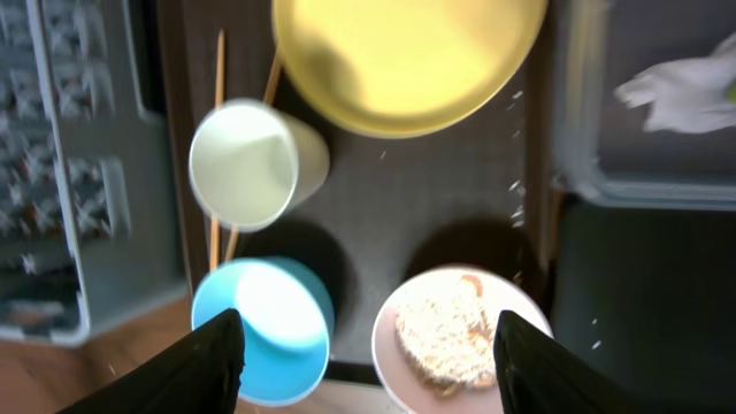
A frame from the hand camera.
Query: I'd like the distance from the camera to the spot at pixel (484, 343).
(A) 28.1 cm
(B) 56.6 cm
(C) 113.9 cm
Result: A
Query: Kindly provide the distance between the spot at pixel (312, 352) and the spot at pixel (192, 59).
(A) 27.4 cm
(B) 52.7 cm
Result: A
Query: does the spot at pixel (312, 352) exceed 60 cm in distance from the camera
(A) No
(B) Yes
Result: A
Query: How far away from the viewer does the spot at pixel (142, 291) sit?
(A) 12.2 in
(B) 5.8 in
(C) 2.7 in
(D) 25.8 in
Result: A
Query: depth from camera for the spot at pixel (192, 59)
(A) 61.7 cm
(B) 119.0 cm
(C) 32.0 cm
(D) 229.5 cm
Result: C
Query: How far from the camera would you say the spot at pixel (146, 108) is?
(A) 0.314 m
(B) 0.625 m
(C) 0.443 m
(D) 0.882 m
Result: A
